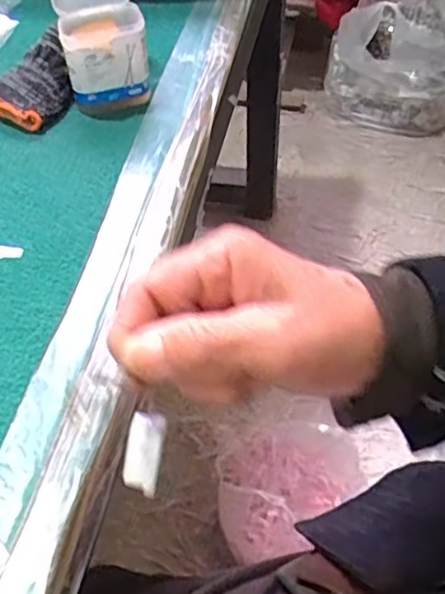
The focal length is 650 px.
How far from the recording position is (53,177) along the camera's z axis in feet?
1.522

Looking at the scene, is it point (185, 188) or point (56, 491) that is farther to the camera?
point (185, 188)

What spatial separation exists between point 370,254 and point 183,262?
3.242 ft

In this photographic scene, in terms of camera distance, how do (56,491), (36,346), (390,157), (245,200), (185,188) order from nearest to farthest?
1. (56,491)
2. (36,346)
3. (185,188)
4. (245,200)
5. (390,157)

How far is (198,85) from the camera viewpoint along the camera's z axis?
1.778ft

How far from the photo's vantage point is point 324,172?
137.6 cm

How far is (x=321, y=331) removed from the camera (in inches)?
9.87

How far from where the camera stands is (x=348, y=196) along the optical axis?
131.0cm

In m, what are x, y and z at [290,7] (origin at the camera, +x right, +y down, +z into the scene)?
(0.149, -0.630, 1.378)

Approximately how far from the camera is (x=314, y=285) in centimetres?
26.3

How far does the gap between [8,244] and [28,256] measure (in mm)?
17

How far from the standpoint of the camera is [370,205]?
1.299 meters

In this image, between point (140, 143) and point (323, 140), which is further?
point (323, 140)

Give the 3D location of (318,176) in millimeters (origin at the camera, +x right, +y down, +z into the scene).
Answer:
(201, -253, 1370)

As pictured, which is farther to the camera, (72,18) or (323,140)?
(323,140)

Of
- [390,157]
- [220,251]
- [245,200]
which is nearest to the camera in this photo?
[220,251]

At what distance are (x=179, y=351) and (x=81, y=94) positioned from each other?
12.87 inches

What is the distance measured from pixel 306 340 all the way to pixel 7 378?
18.5 centimetres

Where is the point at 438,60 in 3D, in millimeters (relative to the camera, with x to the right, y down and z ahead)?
(430, -470, 1292)

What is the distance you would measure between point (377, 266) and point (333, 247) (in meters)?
0.090

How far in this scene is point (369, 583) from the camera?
0.378 meters

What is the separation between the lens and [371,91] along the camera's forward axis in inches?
55.44

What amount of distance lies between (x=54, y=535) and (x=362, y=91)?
1.304 metres
